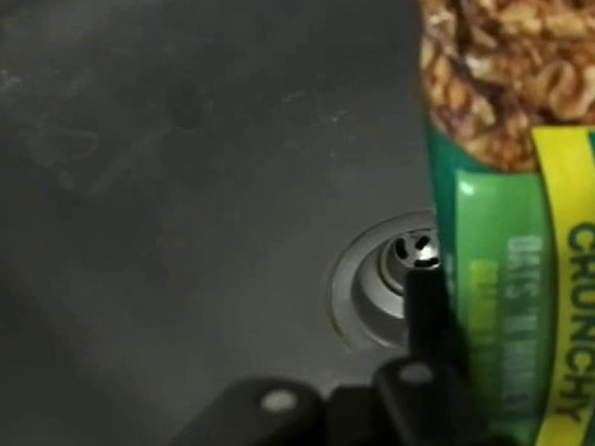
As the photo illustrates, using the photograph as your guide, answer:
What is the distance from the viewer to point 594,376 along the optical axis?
142 millimetres

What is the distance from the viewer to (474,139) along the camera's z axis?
0.426 ft

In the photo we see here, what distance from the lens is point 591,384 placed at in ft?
0.468

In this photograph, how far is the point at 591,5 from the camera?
0.393 feet

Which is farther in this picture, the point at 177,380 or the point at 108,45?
the point at 177,380

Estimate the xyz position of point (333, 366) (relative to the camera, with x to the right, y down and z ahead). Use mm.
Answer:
(22, 85, 546)

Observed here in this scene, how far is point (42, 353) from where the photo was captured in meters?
0.506

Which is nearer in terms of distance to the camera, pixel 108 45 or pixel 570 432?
pixel 570 432

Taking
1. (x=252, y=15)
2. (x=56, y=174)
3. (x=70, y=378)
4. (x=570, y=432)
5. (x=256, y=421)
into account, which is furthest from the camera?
(x=70, y=378)

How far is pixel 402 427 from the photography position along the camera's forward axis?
0.111 meters

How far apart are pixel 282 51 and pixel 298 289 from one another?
0.141m

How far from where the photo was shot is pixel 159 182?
0.477 m

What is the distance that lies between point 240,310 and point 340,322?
0.186ft

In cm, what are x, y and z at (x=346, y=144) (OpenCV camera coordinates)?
(2.5, -4.0, 46.5)

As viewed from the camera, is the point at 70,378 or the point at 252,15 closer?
the point at 252,15

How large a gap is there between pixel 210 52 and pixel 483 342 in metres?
0.319

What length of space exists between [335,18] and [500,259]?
0.309 metres

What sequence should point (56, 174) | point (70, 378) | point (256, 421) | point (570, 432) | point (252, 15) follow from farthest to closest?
point (70, 378)
point (56, 174)
point (252, 15)
point (570, 432)
point (256, 421)

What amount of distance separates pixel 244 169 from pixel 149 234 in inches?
2.51

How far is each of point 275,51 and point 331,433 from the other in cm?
33.2

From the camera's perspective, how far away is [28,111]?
1.491 feet

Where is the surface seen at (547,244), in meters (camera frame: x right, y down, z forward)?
(0.037, 0.003, 0.133)

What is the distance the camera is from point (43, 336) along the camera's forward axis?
0.516 m
